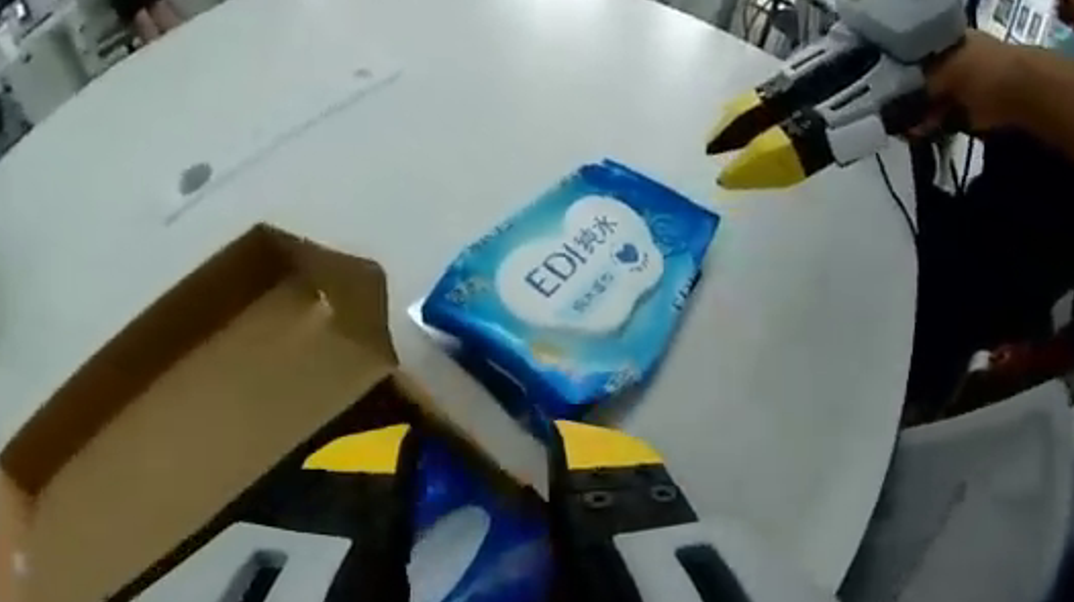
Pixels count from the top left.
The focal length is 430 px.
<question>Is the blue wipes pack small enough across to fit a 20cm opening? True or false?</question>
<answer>True.</answer>
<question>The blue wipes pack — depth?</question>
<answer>23.4cm.</answer>
